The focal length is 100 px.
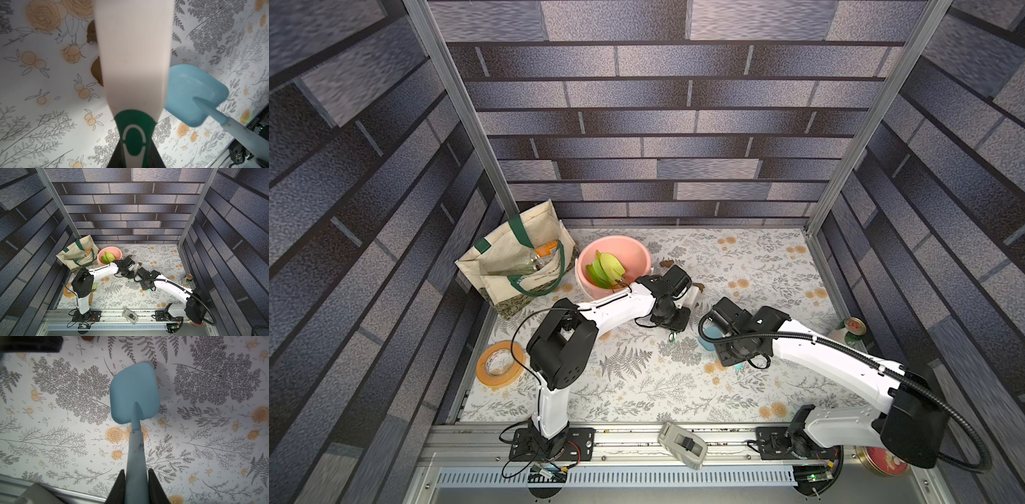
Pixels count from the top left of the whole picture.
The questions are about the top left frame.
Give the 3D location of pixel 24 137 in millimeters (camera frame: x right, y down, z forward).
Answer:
(-121, 55, 109)

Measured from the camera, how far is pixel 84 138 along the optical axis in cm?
13.1

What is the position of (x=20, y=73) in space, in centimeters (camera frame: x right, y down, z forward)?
(-11.4, -1.0, 9.8)

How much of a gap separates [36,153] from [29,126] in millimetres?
33

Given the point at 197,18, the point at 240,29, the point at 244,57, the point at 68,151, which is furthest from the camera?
the point at 244,57

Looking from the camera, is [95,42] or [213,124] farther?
[213,124]

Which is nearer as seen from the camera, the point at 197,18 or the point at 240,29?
the point at 197,18

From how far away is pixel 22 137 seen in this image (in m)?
0.11

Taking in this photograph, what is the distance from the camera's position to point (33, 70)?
0.10m

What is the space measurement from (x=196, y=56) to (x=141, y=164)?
0.17m

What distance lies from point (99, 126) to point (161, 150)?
0.405 feet

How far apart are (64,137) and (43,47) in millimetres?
98

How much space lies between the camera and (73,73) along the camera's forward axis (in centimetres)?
11.3

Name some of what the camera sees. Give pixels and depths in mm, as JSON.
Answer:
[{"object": "trowel blade", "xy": [194, 93], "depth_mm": 146}]

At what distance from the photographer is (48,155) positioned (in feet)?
0.40

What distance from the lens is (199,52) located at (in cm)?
16.9

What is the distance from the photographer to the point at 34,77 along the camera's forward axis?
0.10 meters

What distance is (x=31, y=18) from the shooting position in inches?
3.67
